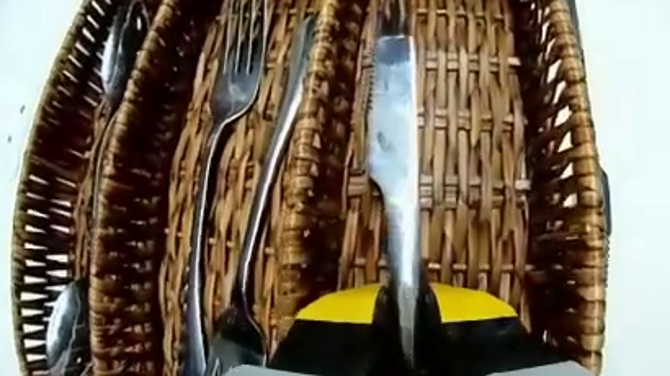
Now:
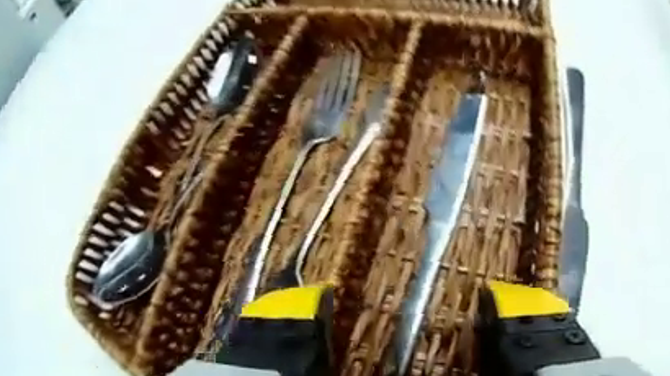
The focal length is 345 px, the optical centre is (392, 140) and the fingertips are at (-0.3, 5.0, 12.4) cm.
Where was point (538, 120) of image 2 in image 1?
[528, 41]
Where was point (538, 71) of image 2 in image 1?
out of view
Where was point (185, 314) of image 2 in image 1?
out of view
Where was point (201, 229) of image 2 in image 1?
[113, 272]
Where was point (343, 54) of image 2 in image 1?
out of view
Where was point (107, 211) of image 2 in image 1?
[26, 273]
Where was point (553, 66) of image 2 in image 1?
out of view
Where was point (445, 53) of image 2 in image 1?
out of view
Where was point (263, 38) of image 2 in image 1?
out of view
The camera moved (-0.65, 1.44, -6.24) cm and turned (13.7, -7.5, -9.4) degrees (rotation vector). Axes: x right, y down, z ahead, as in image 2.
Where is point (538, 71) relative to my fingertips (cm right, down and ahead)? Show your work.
Same point in image 1: out of view, so can't triangulate
Depth ≈ 20.4 cm
Right of the camera ≈ 9.4 cm
Down from the camera ≈ -4.5 cm
From the fingertips = (right, down, depth) - fingertips = (9.4, -4.5, 20.4) - (-0.3, 5.0, 12.4) = (9.7, -9.5, 8.0) cm
Between the fingers? no
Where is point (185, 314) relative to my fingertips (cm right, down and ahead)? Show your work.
Same point in image 1: out of view, so can't triangulate
Depth ≈ 14.5 cm
Right of the camera ≈ -11.3 cm
Down from the camera ≈ 9.5 cm
From the fingertips = (right, down, depth) - fingertips = (-11.3, 9.5, 14.5) - (-0.3, 5.0, 12.4) = (-11.0, 4.5, 2.1) cm
Between the fingers? no
